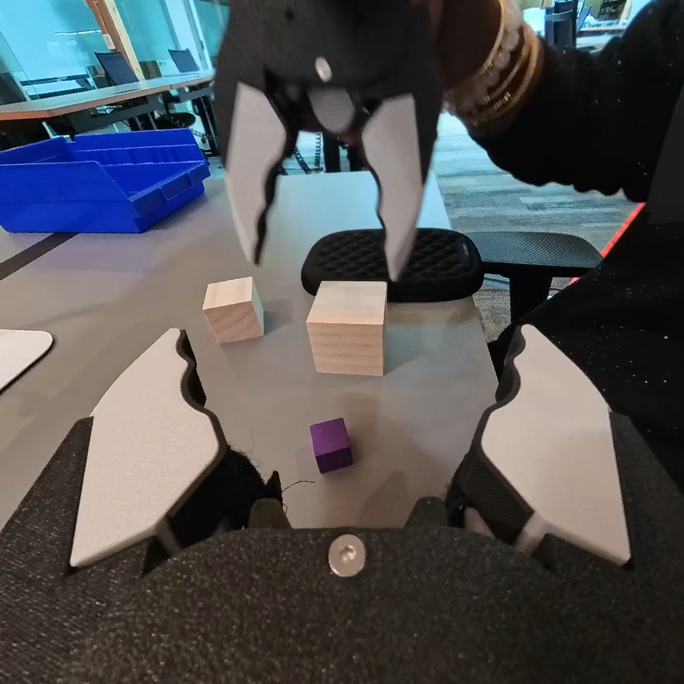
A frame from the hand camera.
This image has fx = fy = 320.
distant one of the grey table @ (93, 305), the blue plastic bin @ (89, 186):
The blue plastic bin
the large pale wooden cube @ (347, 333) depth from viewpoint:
21 centimeters
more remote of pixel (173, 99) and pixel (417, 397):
Pixel (173, 99)
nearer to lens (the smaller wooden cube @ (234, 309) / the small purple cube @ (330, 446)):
The small purple cube
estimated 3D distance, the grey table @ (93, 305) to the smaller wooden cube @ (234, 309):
20 centimeters
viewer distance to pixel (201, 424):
8 centimeters
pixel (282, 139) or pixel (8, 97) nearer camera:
Pixel (282, 139)
